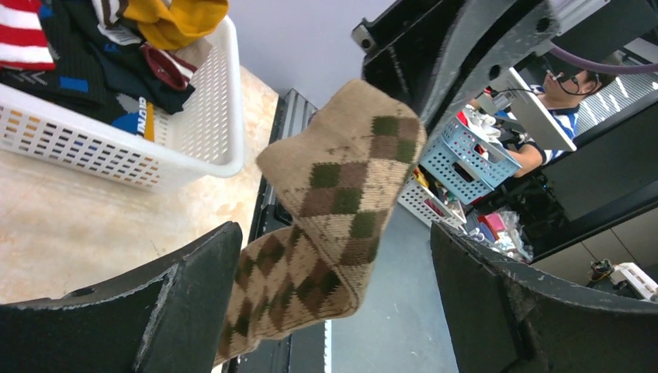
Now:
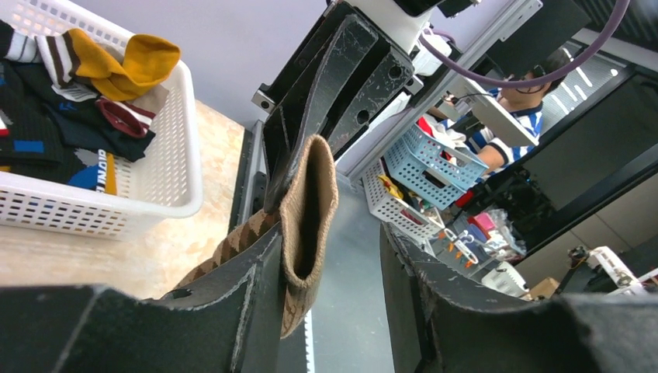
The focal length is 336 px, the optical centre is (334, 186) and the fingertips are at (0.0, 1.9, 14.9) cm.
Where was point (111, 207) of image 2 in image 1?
[154, 155]
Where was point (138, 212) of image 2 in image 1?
[180, 165]
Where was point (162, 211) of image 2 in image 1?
[203, 167]
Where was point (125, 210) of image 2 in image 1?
[167, 162]
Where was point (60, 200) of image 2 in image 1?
[106, 142]
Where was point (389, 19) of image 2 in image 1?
out of view
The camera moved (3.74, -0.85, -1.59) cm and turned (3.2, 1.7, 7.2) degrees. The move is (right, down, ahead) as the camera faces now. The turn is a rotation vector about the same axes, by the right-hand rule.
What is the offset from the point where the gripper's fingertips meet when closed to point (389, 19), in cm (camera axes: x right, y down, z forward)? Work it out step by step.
Same point in image 1: out of view, so can't triangulate
Depth ≈ 20.3 cm
Right of the camera = (x − centre x) × depth / focal length = (389 − 334) × 20.3 / 336 = 3.3 cm
Down from the camera = (y − centre y) × depth / focal length = (19 − 186) × 20.3 / 336 = -10.1 cm
From the fingertips = (right, down, depth) − fingertips = (3.3, -10.1, 20.3) − (0.0, 1.9, 14.9) = (3.3, -12.0, 5.4) cm
Would the fingertips close on that exact spot? no
